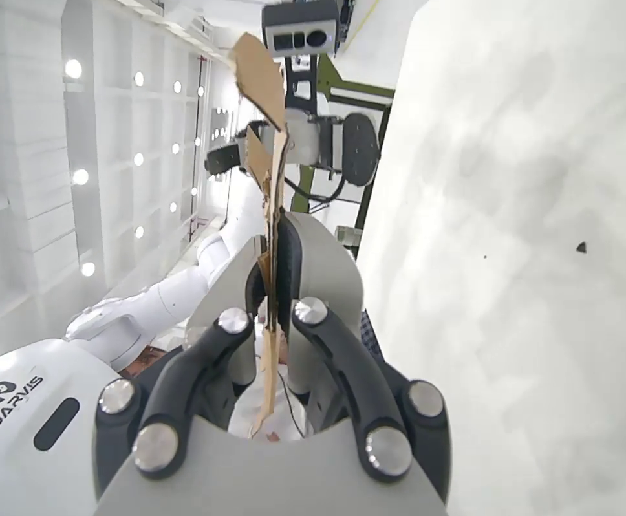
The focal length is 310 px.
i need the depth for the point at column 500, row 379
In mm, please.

273 millimeters

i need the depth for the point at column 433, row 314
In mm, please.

400 millimeters

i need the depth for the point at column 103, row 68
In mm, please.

4200 millimeters

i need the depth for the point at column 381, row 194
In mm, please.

668 millimeters

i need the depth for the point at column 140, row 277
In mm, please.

5834 millimeters

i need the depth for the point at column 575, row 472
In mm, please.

192 millimeters

